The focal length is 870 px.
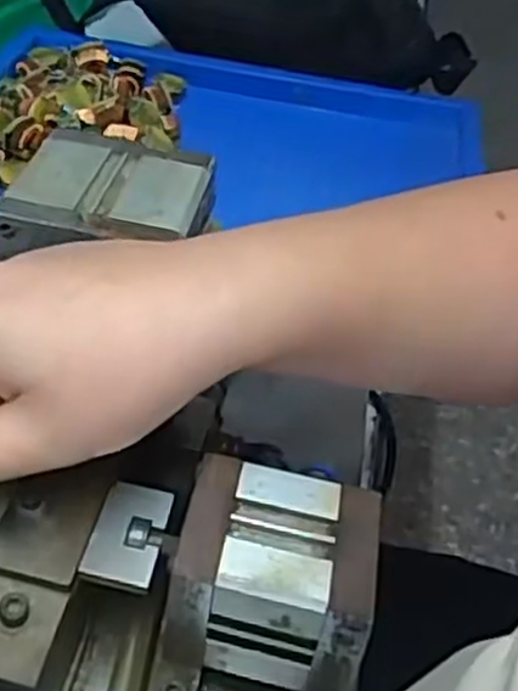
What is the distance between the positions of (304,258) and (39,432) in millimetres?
110

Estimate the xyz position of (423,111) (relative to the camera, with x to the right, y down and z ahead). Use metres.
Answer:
(0.149, -0.211, 0.770)

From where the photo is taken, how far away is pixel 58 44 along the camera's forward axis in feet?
2.555

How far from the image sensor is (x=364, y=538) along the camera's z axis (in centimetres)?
30.8

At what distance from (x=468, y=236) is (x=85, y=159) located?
0.201m

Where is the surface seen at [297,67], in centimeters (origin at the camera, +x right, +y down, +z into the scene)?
(3.6, -25.4, 77.0)

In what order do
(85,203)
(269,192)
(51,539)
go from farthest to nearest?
(269,192) → (85,203) → (51,539)

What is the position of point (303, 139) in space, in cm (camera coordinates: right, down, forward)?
(4.2, -19.6, 80.6)

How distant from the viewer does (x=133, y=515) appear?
32.9cm

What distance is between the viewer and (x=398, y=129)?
2.585 ft

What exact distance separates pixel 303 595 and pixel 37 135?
0.439 metres

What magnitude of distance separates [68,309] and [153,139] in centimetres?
38.9

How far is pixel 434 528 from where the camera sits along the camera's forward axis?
53.07 inches

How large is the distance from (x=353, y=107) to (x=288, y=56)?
0.076 metres

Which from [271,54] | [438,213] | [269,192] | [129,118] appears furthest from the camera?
[269,192]

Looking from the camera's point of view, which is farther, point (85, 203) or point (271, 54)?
point (271, 54)

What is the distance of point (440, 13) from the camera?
796 mm

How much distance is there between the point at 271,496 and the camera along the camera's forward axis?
318 millimetres

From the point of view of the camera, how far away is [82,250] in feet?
1.037

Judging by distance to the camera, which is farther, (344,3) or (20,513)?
(344,3)

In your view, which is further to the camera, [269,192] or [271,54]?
[269,192]

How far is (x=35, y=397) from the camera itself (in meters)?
0.280

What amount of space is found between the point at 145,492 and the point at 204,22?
0.546 m
